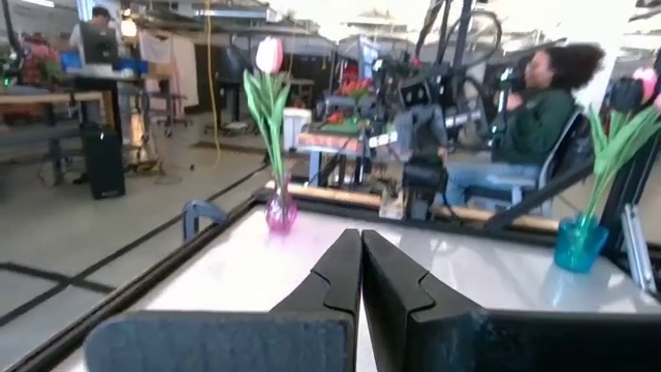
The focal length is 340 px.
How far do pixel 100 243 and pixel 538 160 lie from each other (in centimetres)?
278.6

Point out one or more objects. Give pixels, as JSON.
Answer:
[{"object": "seated person", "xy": [537, 103]}]

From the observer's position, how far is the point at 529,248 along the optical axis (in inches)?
25.56

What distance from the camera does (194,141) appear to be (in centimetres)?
515.6

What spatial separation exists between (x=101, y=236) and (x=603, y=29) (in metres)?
5.421

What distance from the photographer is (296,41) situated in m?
5.044

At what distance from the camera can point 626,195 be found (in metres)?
0.606

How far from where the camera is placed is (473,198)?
2095mm

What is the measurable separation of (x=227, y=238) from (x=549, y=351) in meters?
0.614

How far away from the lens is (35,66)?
309.1 centimetres

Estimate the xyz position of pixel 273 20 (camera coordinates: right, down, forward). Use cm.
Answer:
(-90.1, -255.5, 504.4)

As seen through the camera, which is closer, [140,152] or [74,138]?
[74,138]

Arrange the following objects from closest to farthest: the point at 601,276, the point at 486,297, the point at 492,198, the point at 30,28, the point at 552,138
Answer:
the point at 486,297 → the point at 601,276 → the point at 552,138 → the point at 492,198 → the point at 30,28

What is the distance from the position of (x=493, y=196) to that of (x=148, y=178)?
3291mm

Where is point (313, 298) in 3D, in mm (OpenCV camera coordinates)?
(-4, 20, 62)

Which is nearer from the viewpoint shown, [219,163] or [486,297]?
[486,297]

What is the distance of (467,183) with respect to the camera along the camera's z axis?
2055 mm

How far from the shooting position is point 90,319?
0.372m
